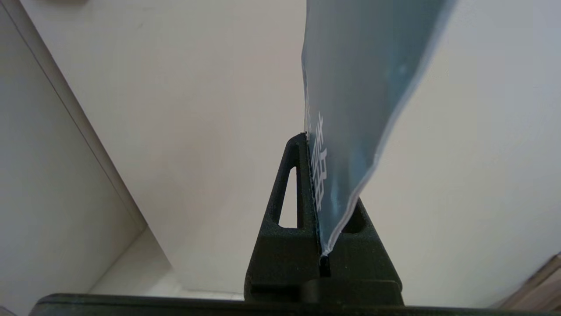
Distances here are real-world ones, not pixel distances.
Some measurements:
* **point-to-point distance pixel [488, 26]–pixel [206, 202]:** 54 centimeters
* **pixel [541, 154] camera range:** 41 centimeters
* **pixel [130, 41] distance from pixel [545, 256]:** 85 centimeters
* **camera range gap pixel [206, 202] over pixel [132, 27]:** 22 centimeters
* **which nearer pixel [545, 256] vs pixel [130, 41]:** pixel [130, 41]
